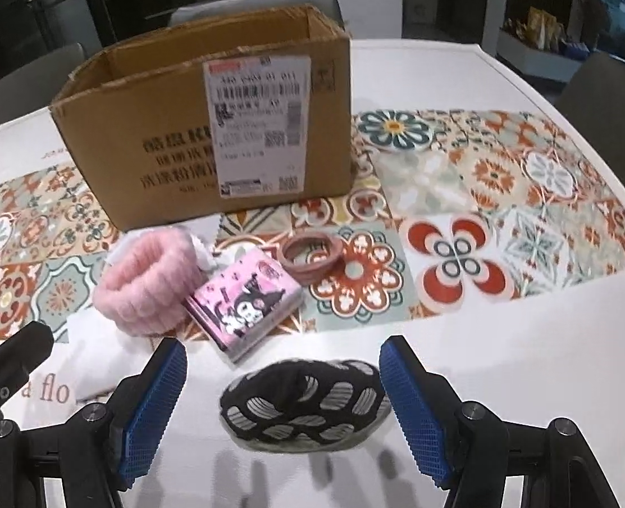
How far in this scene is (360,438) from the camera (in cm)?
20.0

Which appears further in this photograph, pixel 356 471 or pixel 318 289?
pixel 318 289

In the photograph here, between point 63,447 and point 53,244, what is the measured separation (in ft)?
1.148

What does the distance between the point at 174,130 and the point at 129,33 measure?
3.530 m

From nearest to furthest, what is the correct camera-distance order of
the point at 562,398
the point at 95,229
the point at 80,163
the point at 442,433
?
the point at 442,433, the point at 562,398, the point at 80,163, the point at 95,229

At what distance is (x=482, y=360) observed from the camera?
22.6cm

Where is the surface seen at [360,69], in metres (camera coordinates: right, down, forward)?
(0.085, -0.304, 0.515)

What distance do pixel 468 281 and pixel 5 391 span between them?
12.06 inches

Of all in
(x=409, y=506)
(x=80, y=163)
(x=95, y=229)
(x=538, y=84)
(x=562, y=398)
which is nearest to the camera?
(x=409, y=506)

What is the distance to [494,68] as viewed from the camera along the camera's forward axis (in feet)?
1.771

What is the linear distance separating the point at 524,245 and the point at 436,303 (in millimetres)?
119

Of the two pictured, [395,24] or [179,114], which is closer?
[179,114]

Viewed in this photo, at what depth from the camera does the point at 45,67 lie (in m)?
0.556

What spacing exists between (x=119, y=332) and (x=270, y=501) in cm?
17.5

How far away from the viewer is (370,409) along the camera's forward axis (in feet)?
0.595

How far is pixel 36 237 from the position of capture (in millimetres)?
321

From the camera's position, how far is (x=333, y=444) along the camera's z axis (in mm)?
198

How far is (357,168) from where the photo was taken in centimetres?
35.6

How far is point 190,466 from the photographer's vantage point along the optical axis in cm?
18.8

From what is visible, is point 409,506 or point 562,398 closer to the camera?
point 409,506

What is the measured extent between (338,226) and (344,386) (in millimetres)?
169

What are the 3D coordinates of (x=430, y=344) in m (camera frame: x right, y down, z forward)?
(0.087, 0.066, 0.237)

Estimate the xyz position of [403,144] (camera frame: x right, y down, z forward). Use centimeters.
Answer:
(10.7, -12.6, 37.9)
